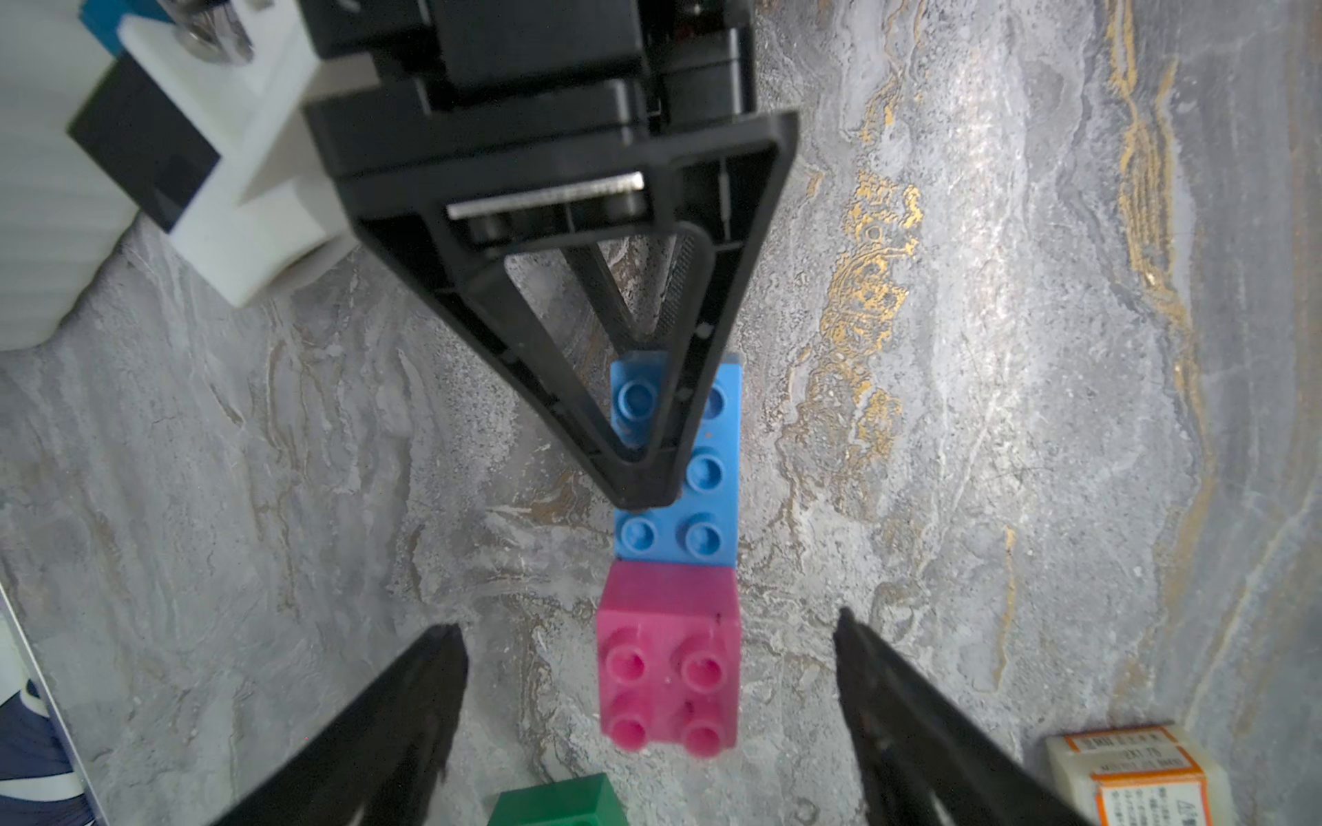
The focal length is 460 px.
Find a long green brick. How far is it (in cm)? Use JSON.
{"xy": [575, 796], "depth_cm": 22.6}
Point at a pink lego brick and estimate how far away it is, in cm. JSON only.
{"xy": [668, 615], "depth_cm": 9.8}
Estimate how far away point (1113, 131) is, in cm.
14.8
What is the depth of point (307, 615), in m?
0.243
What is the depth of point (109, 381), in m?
0.233
